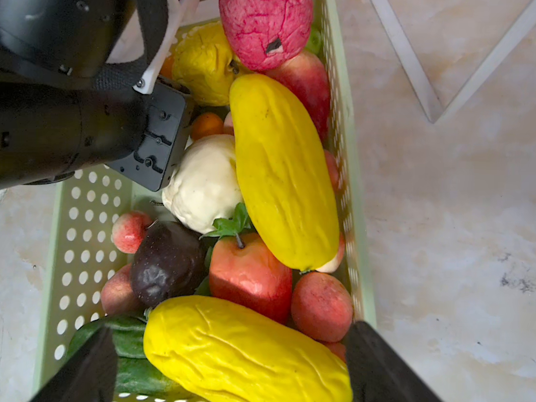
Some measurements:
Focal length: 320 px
### Left or right: which lateral move takes the gripper away from the pale-green basket at (97, 196)?
right

### Is the straight-line distance from the robot's fingertips to the long yellow fruit at (241, 360) at most 2 inches? (Y/N)
N

### Is the pale-green basket at (97, 196) supposed to come closer to the camera or go farther from the camera to get to the long yellow fruit at (241, 360)?
closer

### Vertically in the image, from the pale-green basket at (97, 196) to the long yellow fruit at (241, 360): up or down?
down

